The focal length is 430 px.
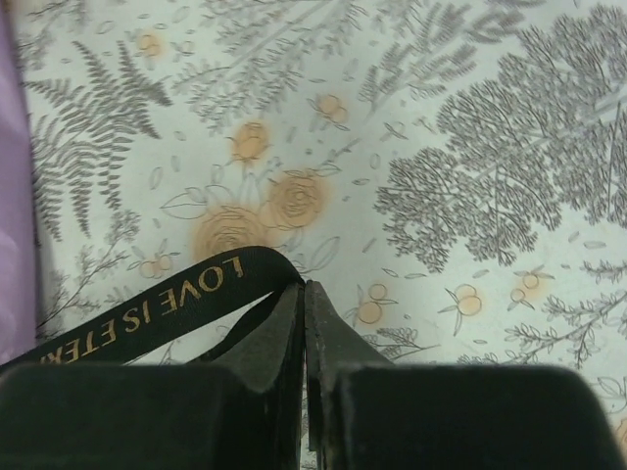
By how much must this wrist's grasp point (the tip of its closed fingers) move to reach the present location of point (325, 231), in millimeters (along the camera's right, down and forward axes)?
(9, -22, 65)

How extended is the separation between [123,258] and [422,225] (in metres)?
0.159

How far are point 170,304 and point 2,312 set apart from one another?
10.1 cm

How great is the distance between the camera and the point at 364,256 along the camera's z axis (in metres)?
0.211

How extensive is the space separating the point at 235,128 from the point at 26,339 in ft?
0.488

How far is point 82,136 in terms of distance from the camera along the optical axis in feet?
0.771

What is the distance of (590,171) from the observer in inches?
7.82

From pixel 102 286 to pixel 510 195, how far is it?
21.7 centimetres

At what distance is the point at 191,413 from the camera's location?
3.2 centimetres

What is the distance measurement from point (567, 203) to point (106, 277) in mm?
238

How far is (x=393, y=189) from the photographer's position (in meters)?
0.211

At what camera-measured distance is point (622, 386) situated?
193 mm

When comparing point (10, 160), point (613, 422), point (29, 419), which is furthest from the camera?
point (10, 160)

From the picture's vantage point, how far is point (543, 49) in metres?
0.204

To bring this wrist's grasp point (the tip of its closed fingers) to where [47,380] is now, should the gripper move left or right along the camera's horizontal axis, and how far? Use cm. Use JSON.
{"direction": "left", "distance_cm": 1.9}

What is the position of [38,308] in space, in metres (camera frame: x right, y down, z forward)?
(-0.155, 0.042, 0.234)

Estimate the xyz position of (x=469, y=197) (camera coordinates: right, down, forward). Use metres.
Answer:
(0.075, -0.018, 0.206)

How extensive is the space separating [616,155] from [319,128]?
5.53 inches

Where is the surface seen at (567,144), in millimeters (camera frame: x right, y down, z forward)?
(120, -43, 201)

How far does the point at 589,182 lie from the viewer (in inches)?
7.82

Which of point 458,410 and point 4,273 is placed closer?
point 458,410

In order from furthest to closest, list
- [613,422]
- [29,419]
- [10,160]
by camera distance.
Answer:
[10,160] > [613,422] > [29,419]

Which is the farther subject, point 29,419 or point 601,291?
point 601,291

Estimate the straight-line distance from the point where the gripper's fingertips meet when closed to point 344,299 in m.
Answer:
0.066

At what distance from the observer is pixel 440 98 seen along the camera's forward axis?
0.210m

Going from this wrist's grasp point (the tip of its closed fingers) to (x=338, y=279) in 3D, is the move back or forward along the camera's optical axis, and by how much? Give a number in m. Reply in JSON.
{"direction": "forward", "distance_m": 0.063}

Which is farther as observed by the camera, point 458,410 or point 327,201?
point 327,201
